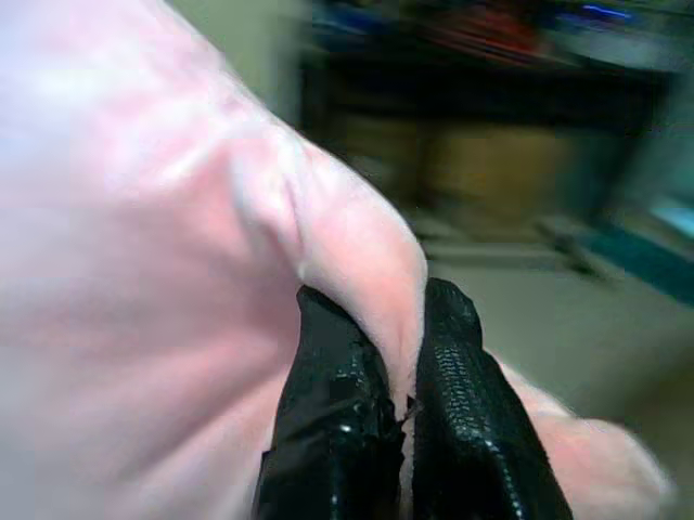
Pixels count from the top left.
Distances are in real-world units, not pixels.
If I drew a straight line from point x=352, y=321 to point x=139, y=302, how long would it be?

Straight-line distance, point x=352, y=321 to point x=139, y=302: 57 mm.

how far between point x=408, y=242 and point x=287, y=411

Point x=408, y=242 and point x=287, y=411 sit about 39 mm from each other.

In this picture, how far from the camera is point x=171, y=174?

The camera's distance to point x=171, y=174 comes out to 110 mm.

camera to point x=222, y=307 distance pls

Seen from the camera, point x=222, y=307 lies at a depth of 104 mm.

What distance separates point x=408, y=242 from the camera?

Seen from the camera, point x=408, y=242 lies at a depth of 84 mm.

How far off is point x=287, y=411 from whoever took this picture?

Point x=287, y=411 lies at roughly 61 mm from the camera.

how far apart point x=222, y=307 and point x=326, y=280

The segment joining point x=222, y=307 and point x=326, y=280 has a length of 40 mm.

Which is closest to the camera between point x=326, y=280 and point x=139, y=302?

Weighing point x=326, y=280 against point x=139, y=302 for camera distance, the nearer is point x=326, y=280.

